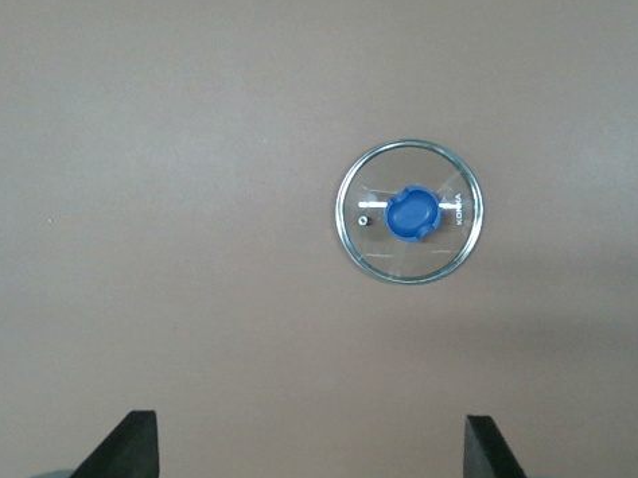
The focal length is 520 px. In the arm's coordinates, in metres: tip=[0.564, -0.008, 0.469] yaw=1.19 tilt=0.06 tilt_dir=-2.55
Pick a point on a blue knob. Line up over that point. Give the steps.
Blue knob: at (413, 214)
Where the gripper would land: (357, 278)
Gap right in the picture ≈ 0.065 m
Gap up in the picture ≈ 0.077 m
Picture right, in the arm's axes = (cos(yaw), sin(yaw)) = (cos(1.19), sin(1.19)) = (0.372, 0.928)
Picture up, in the arm's axes = (-sin(yaw), cos(yaw)) = (-0.928, 0.372)
Move = gap right × picture right + gap up × picture up = 0.065 × (0.372, 0.928) + 0.077 × (-0.928, 0.372) = (-0.047, 0.089) m
Target = tip + move = (0.564, -0.008) + (-0.047, 0.089) = (0.517, 0.081) m
Distance to move = √((-0.047)² + 0.089²) = 0.101 m
Lined up before moving (within 0.02 m)? 0.101 ≥ 0.02, so no
